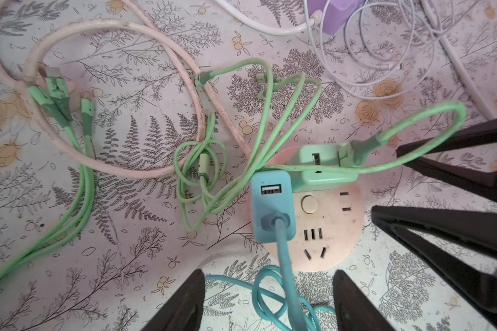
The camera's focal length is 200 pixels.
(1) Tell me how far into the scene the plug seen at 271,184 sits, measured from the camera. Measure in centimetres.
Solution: 12.2 centimetres.
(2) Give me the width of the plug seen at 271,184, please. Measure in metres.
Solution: 0.025 metres.
